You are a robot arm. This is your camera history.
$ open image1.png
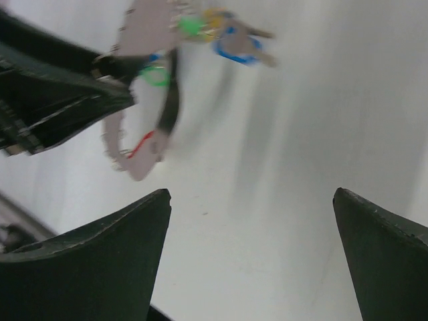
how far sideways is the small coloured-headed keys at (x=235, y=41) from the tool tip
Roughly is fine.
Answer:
Left: 18 millimetres
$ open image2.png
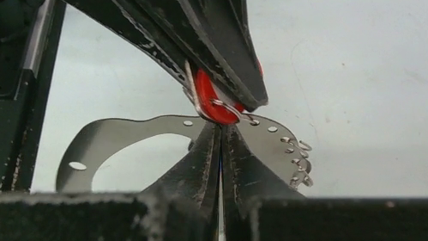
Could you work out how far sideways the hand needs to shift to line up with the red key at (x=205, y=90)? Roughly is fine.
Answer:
Left: 5 millimetres
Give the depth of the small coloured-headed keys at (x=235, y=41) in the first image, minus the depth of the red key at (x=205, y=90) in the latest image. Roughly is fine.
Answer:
165 millimetres
